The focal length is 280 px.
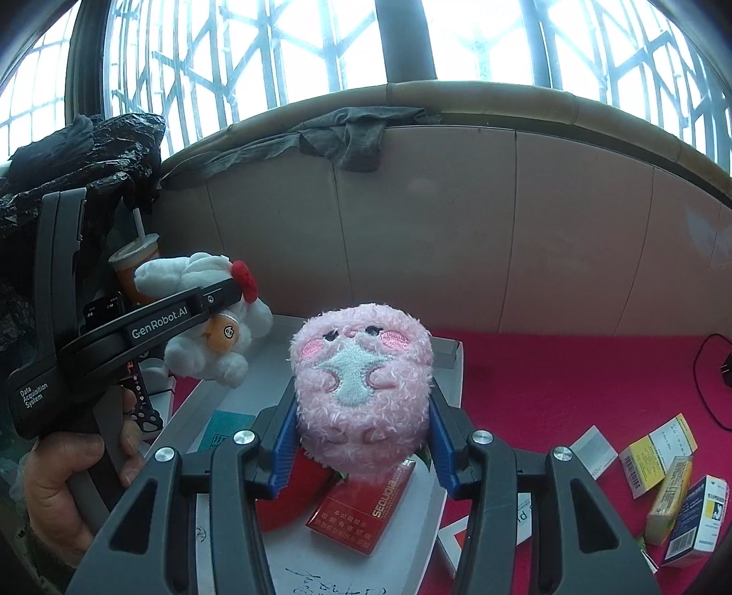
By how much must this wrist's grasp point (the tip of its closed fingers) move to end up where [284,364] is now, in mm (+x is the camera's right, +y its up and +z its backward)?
(-97, -29, -206)

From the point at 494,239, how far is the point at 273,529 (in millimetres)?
357

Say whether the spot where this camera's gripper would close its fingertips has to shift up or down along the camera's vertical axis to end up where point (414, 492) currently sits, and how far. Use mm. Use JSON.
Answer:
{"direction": "down", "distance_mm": 112}

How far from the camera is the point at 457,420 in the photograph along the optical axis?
88mm

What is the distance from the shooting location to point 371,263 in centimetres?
34.2

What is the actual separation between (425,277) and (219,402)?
0.940 ft

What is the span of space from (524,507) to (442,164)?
31.6cm

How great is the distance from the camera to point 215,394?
28.2 cm

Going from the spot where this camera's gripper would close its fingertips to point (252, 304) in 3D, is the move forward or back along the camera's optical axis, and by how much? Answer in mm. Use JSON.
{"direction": "forward", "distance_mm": 93}

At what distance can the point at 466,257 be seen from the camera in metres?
0.304

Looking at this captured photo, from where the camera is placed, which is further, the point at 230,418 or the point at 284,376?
the point at 284,376

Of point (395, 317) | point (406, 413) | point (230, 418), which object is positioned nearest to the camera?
point (406, 413)

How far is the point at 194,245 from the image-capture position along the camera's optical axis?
399 millimetres

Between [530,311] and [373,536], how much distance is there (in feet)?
1.013

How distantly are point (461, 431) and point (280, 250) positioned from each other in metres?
0.338

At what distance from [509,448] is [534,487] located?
0.64 inches

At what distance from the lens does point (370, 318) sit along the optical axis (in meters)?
0.113

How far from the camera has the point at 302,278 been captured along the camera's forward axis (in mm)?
381

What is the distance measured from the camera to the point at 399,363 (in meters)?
0.101

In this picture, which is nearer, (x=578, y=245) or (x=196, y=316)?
(x=196, y=316)

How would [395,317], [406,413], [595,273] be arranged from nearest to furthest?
[406,413] < [395,317] < [595,273]

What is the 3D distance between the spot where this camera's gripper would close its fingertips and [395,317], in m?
0.039

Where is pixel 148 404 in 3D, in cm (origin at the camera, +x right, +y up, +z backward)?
(-24.5, -10.7, -24.1)

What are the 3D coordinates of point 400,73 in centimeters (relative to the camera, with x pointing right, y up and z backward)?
(5.5, 34.2, -29.6)

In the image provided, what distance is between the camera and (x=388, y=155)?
262 millimetres

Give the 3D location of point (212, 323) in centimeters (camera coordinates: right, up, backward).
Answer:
(-10.2, -0.9, -17.2)

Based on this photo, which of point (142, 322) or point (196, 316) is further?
point (196, 316)
